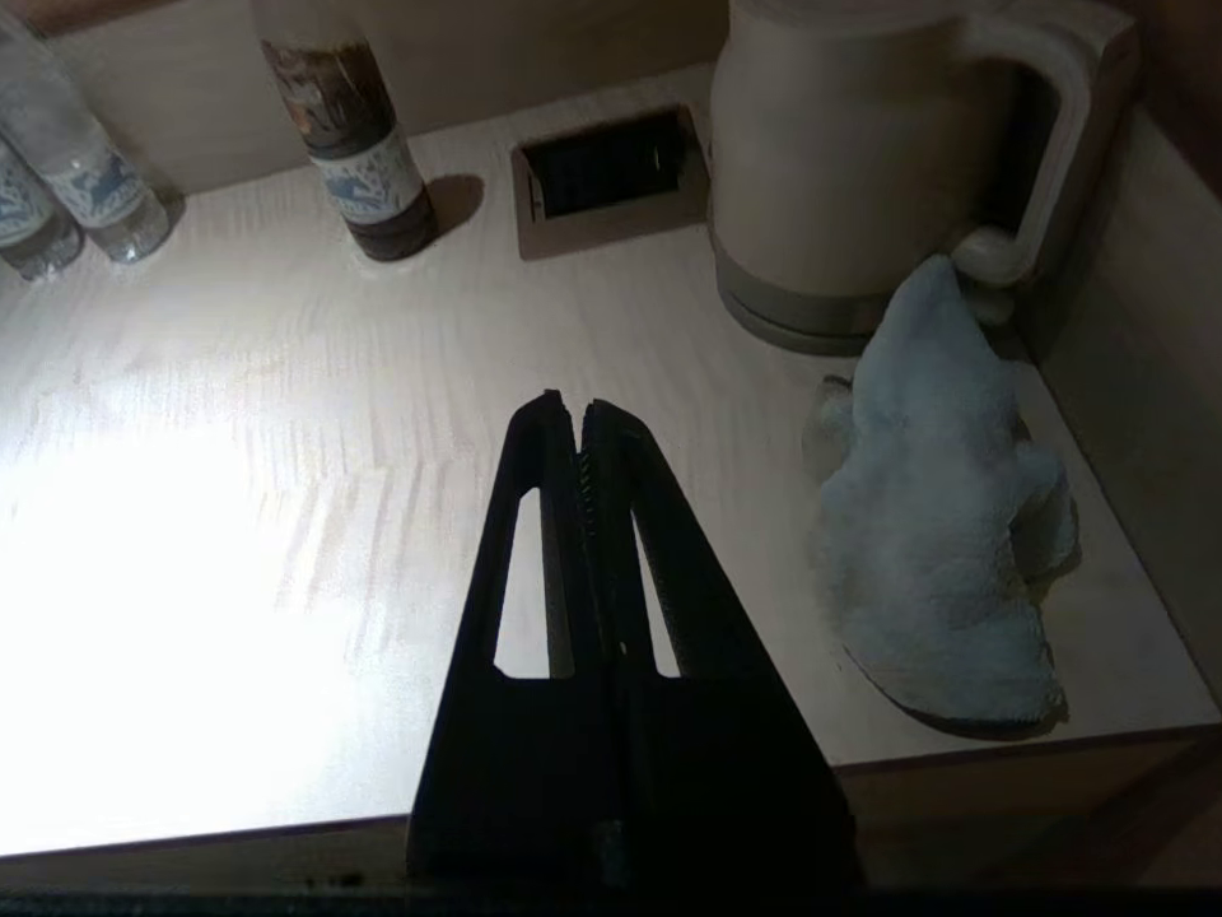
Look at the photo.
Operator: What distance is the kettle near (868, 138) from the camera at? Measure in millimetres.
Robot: 351 mm or so.
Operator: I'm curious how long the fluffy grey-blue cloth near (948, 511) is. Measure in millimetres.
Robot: It's about 209 mm long.
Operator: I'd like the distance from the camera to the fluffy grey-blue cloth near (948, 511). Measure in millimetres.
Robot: I'd estimate 330 mm.
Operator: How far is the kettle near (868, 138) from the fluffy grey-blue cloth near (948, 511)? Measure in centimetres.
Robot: About 16.3 cm apart.
